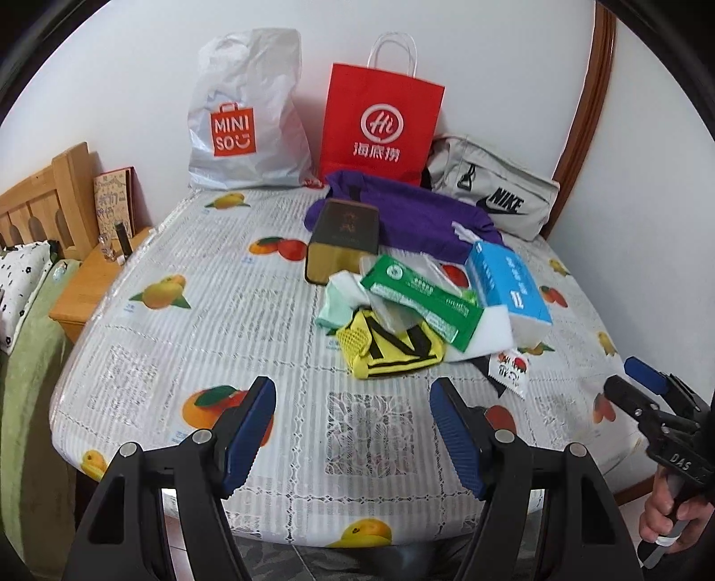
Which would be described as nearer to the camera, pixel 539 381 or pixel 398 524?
pixel 398 524

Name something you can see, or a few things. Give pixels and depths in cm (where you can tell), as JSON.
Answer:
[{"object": "varnished wooden headboard", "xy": [40, 201]}, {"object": "table", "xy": [223, 313], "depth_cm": 27.8}]

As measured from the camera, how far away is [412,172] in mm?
538

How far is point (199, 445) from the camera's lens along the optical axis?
6.6 centimetres

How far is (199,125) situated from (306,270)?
37.5 centimetres

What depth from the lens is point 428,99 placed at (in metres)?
0.413

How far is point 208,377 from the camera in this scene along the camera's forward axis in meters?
0.225

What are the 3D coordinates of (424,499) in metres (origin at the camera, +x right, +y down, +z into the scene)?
(0.059, 0.156, 0.182)

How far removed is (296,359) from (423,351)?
0.126 metres

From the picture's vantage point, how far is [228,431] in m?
0.074

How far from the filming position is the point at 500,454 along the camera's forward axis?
0.065 metres

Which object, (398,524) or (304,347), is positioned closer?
(398,524)

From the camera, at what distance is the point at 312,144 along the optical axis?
569 mm

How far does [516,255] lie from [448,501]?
35.9cm

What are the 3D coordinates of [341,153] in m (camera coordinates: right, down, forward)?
(-0.024, -0.327, 0.506)

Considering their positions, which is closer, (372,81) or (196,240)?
(196,240)

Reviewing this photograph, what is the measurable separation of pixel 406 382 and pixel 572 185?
33.65 inches

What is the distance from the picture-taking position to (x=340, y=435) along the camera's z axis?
0.214 meters
